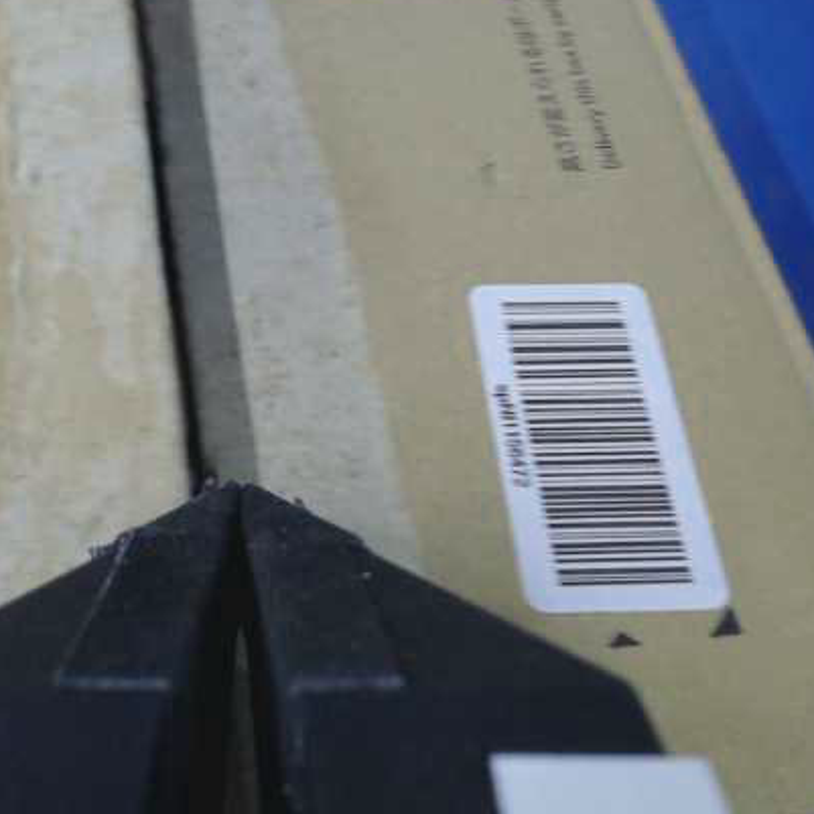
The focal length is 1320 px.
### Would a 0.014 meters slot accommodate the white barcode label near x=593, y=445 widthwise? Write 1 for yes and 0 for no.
0

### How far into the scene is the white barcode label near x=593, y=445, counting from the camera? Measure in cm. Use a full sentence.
The z-distance from the camera to the white barcode label near x=593, y=445 is 16.5 centimeters.

